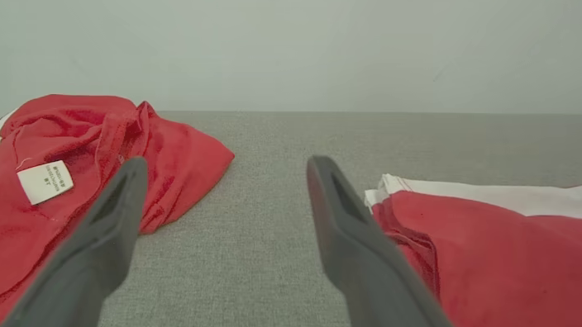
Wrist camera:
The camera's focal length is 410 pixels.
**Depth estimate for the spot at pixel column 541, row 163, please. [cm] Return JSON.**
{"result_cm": 41.1}

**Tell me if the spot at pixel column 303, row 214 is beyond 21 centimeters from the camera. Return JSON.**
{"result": true}

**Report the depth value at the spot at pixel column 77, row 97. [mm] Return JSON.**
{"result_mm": 397}

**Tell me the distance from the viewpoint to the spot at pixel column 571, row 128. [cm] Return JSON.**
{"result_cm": 49.7}

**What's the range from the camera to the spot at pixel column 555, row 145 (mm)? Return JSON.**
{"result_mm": 447}

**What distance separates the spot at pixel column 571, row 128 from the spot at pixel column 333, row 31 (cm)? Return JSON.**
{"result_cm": 32.9}

